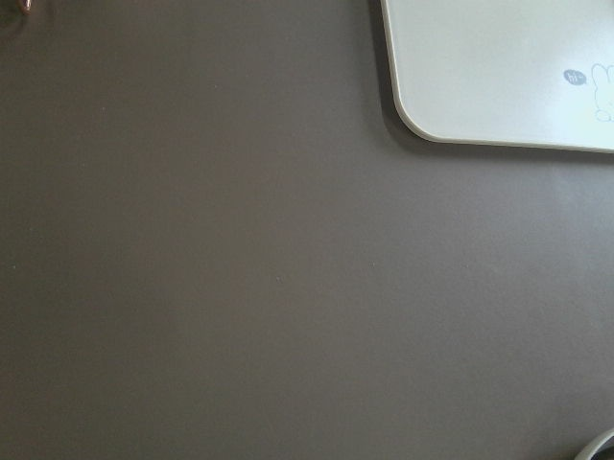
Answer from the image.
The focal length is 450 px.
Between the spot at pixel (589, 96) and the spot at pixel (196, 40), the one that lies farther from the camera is the spot at pixel (589, 96).
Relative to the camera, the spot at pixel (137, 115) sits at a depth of 288 mm.
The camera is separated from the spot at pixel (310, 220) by 306 mm.
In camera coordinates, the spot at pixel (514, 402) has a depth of 321 mm.
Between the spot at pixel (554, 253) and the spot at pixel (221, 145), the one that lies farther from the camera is the spot at pixel (554, 253).
